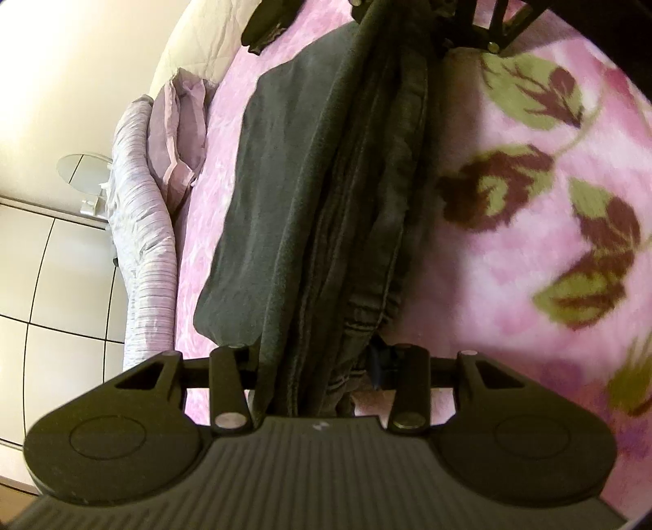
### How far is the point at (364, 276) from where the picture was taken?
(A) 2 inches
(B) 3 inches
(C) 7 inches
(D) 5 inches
D

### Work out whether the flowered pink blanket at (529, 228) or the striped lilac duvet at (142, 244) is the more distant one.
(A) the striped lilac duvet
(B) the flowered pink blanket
A

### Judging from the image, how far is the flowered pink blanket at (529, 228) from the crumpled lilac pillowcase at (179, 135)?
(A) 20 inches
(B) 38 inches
B

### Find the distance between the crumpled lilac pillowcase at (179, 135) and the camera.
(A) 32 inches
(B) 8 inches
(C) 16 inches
A

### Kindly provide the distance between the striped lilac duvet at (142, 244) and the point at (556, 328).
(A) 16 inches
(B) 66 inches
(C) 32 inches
C

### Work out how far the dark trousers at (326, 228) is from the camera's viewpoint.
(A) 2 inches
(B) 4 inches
B

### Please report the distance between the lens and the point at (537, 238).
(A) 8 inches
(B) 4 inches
B

